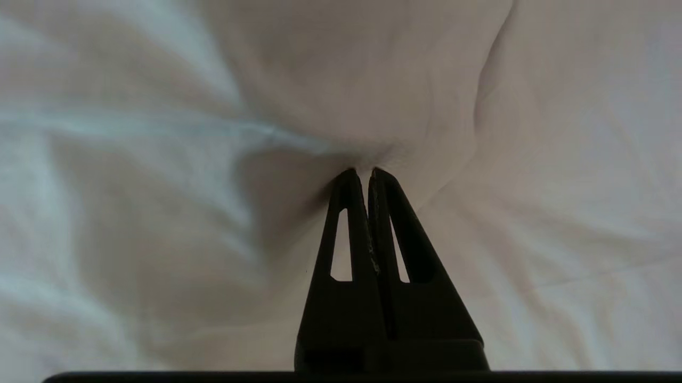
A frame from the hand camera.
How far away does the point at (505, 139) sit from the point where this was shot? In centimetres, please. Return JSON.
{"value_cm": 17.6}
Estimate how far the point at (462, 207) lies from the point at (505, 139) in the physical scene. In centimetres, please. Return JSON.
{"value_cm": 4.3}
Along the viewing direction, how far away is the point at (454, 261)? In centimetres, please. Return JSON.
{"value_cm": 20.2}
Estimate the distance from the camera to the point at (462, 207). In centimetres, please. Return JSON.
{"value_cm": 19.4}
